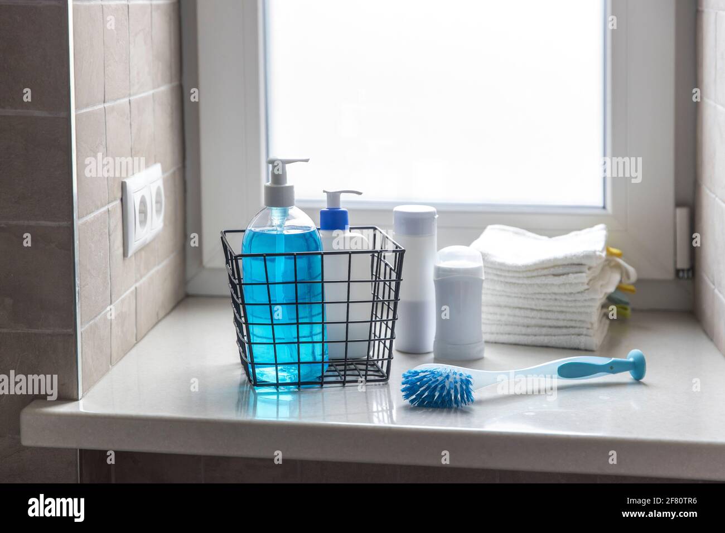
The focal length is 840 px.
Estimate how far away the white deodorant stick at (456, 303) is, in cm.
108.7
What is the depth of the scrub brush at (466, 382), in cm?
97.3
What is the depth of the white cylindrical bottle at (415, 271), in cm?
111.2
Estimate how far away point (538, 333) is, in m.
1.16
